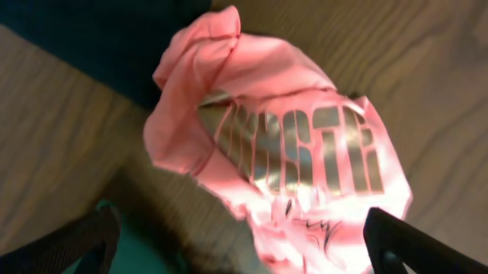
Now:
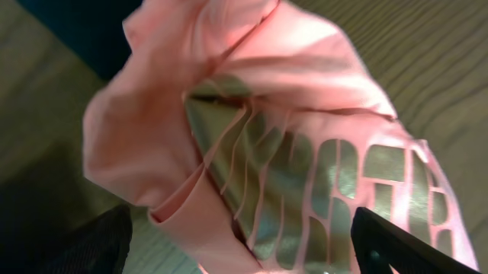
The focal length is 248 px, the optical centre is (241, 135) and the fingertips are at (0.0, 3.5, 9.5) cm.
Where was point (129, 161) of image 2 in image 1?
[174, 151]
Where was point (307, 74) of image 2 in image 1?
[265, 76]
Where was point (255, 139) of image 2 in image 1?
[243, 122]
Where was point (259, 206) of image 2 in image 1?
[253, 159]
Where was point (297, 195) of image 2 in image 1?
[276, 148]
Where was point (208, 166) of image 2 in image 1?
[217, 143]
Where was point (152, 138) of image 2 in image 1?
[184, 135]
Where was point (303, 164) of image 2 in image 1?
[275, 129]
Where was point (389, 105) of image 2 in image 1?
[326, 80]
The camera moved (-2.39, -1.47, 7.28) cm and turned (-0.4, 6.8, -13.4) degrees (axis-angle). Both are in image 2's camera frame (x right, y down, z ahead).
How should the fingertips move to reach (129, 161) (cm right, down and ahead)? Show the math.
Same point in image 1: (174, 151)
Lens distortion: small
Without the rotation = (174, 151) rotated by (0.4, -6.8, 13.4) degrees = (140, 130)
Shift in y = 130 − 161 = -31 px
Pixels from centre = 130 − 135 = -5 px
Depth = (focal length × move down − pixels from centre × move ahead) / shift = (248 × (-1.47) − (-5) × 7.28) / (-31) = (-364.56 − (-36.4)) / (-31) = -328.16 / (-31) = 10.6 cm
Right of the camera = (x − centre x) × depth / focal length = (129 − 241) × 10.6 / 248 = -4.8 cm
Down from the camera = (y − centre y) × depth / focal length = (161 − 135) × 10.6 / 248 = 1.1 cm
Offset = (right, down, depth) − fingertips = (-4.8, 1.1, 10.6) − (0.0, 3.5, 9.5) = (-4.8, -2.4, 1.1) cm
Between the fingers? no
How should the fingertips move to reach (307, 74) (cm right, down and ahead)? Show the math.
Same point in image 1: (265, 76)
Lens distortion: small
Without the rotation = (265, 76) rotated by (0.4, -6.8, 13.4) degrees = (249, 78)
Shift in x = 249 − 307 = -58 px
Pixels from centre = 249 − 241 = 8 px
Depth = (focal length × move right − pixels from centre × move ahead) / shift = (248 × (-2.39) − 8 × 7.28) / (-58) = (-592.72 − 58.24) / (-58) = -650.96 / (-58) = 11.2 cm
Right of the camera = (x − centre x) × depth / focal length = (307 − 241) × 11.2 / 248 = 3.0 cm
Down from the camera = (y − centre y) × depth / focal length = (74 − 135) × 11.2 / 248 = -2.8 cm
Offset = (right, down, depth) − fingertips = (3.0, -2.8, 11.2) − (0.0, 3.5, 9.5) = (3.0, -6.3, 1.7) cm
Between the fingers? no
